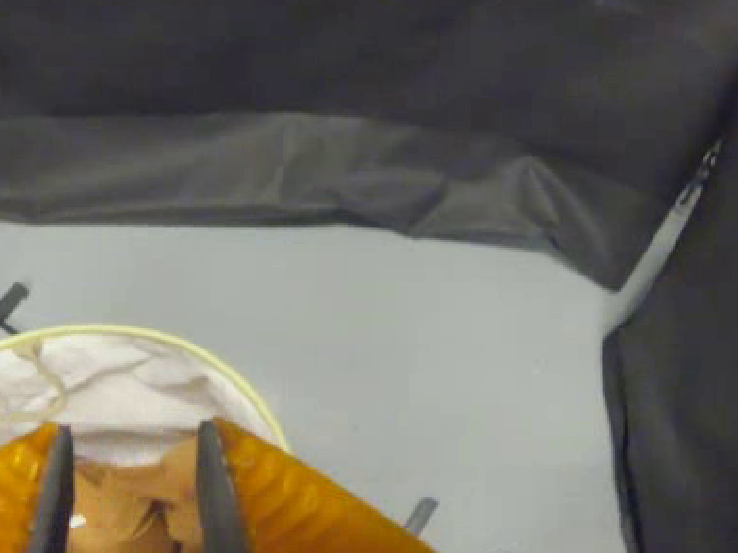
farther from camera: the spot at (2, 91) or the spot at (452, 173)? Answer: The spot at (452, 173).
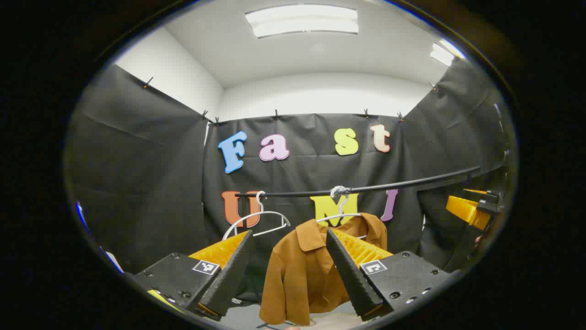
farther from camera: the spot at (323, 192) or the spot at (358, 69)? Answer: The spot at (358, 69).
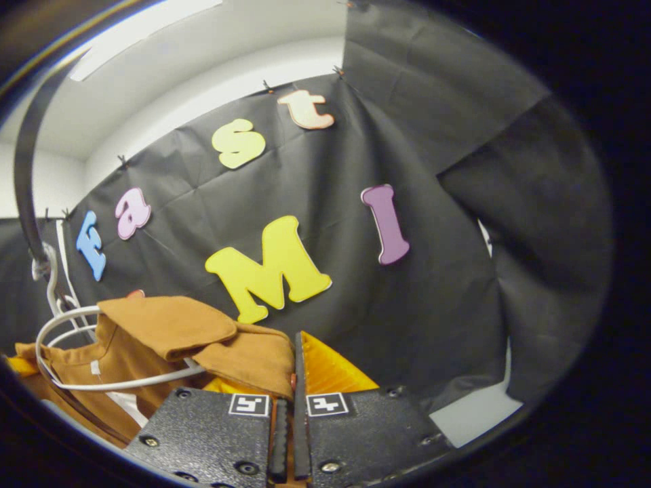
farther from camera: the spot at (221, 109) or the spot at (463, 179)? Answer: The spot at (221, 109).
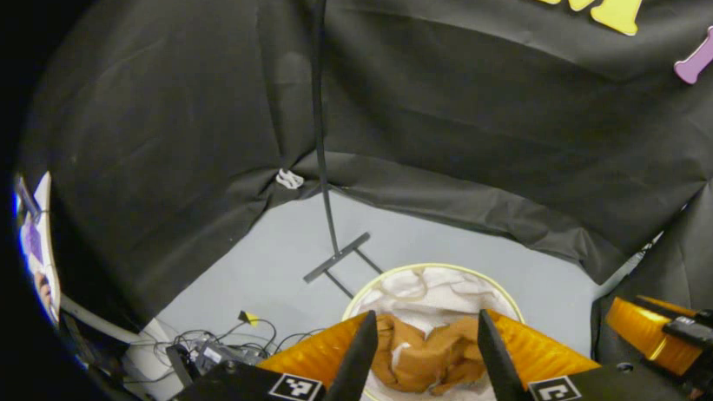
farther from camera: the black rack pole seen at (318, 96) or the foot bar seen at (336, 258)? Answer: The foot bar.
